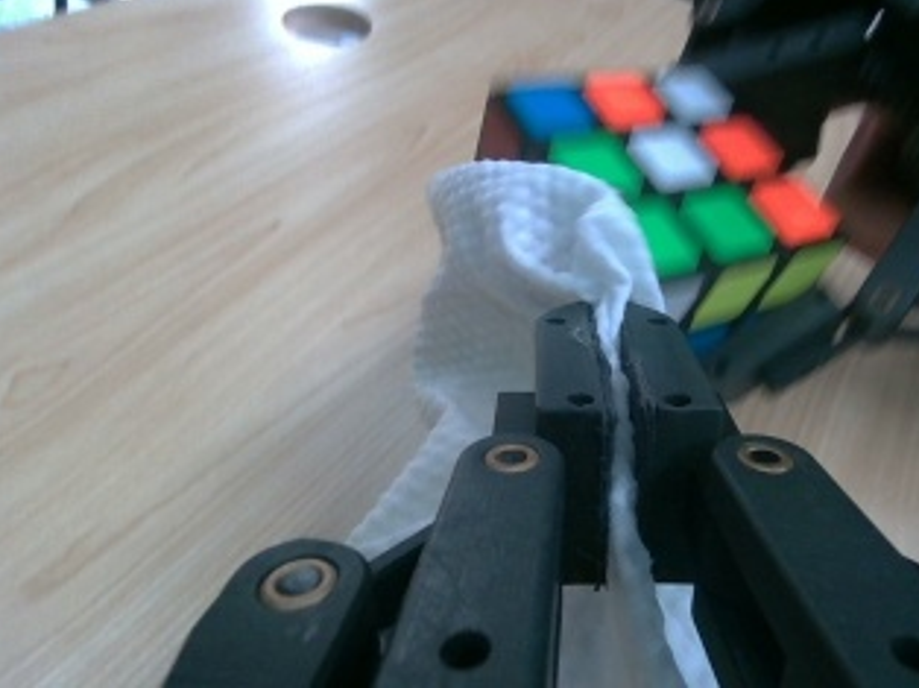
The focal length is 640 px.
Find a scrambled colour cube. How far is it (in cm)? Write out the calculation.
Pixel: (668, 174)
Edges: (554, 80), (796, 296)
Apparent size = sqrt((796 - 554)^2 + (296 - 80)^2) = 324 px
True size: about 6.8 cm
Depth = focal length * true size / apparent size = 640 * 6.8 / 324 = 13.4 cm
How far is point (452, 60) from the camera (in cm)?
36.7
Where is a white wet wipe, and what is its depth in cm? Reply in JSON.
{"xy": [522, 294], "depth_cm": 11.4}
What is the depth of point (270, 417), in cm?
20.5
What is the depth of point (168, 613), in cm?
16.5
